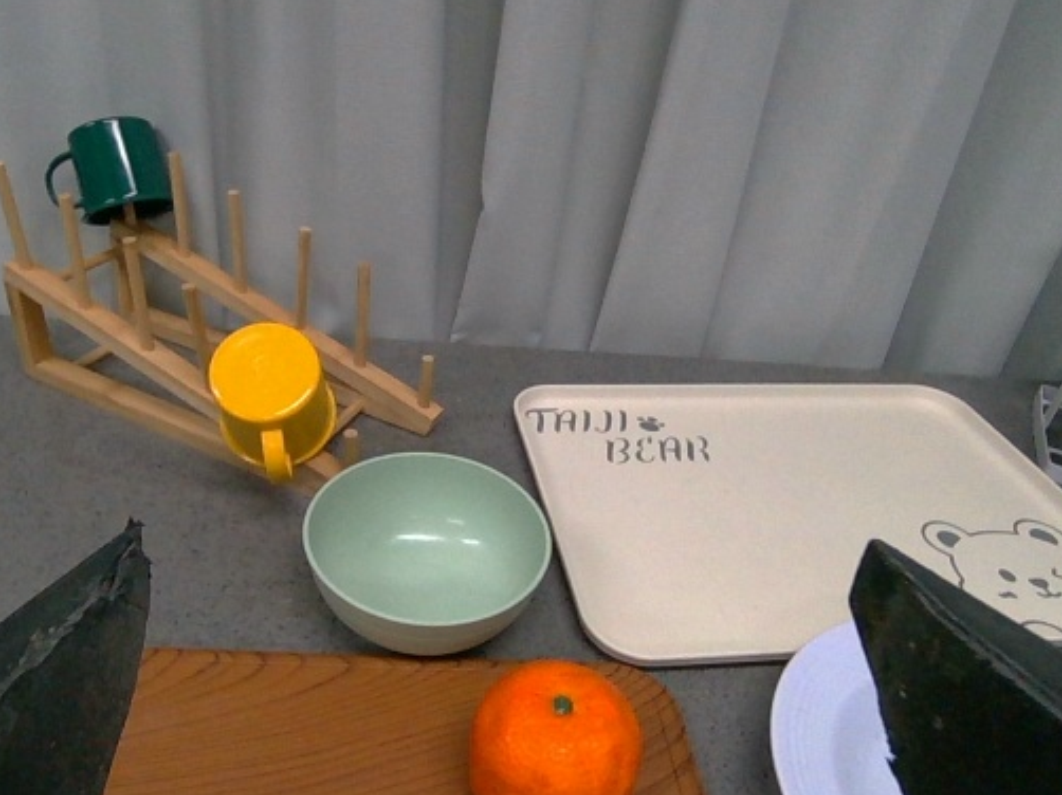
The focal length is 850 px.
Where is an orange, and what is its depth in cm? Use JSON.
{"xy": [559, 757], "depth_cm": 32.8}
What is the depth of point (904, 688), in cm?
8.9
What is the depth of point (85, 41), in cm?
63.3
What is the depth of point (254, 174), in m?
0.679
